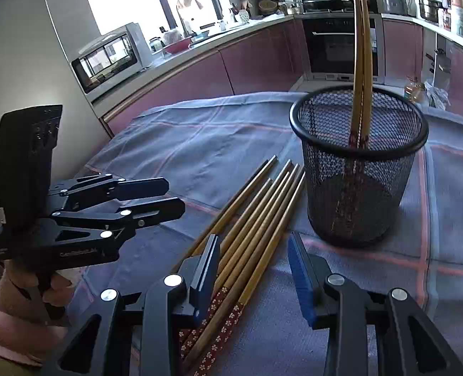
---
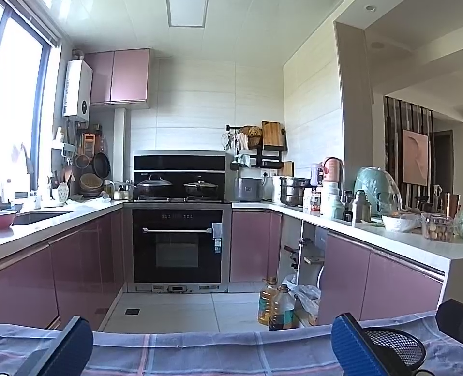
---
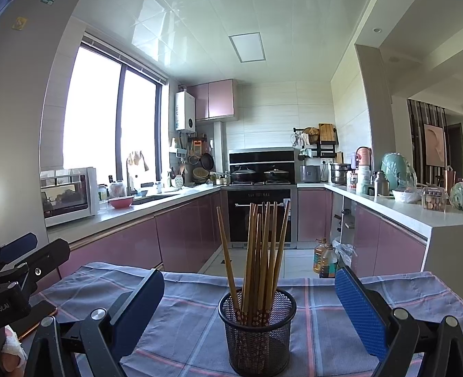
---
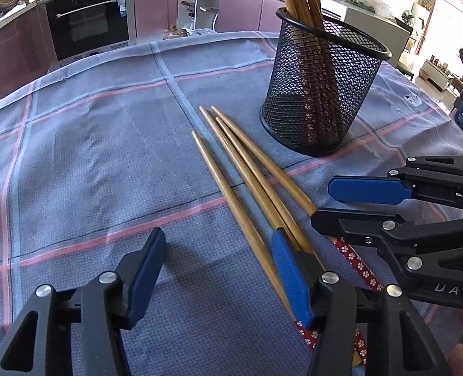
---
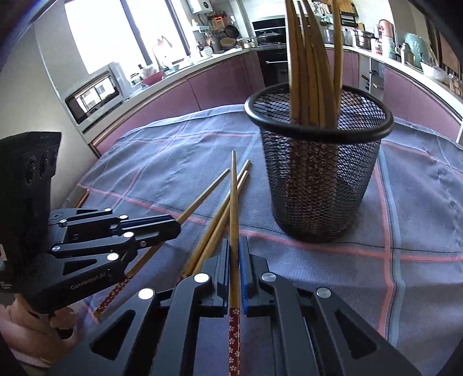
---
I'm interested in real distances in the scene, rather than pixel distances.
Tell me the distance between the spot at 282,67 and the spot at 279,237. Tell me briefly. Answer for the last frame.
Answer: Around 2348 mm, point to point.
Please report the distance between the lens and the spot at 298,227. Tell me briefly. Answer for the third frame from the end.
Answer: About 2397 mm from the camera.
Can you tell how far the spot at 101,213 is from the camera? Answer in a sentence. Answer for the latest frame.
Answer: It's about 138 mm away.
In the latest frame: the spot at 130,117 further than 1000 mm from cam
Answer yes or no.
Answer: no
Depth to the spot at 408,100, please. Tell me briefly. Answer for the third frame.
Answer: Around 2350 mm.
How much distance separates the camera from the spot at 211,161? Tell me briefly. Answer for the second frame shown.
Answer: About 2919 mm from the camera.
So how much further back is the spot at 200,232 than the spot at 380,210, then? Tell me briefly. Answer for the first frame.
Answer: 93 mm more distance.
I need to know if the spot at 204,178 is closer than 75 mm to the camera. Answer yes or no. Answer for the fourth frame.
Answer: no
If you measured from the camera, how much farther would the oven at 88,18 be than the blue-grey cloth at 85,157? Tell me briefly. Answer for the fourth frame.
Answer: 1218 mm, approximately.
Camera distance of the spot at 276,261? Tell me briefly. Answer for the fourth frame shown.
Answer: Depth: 113 mm.
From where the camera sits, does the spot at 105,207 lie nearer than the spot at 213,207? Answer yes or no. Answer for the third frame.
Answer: yes
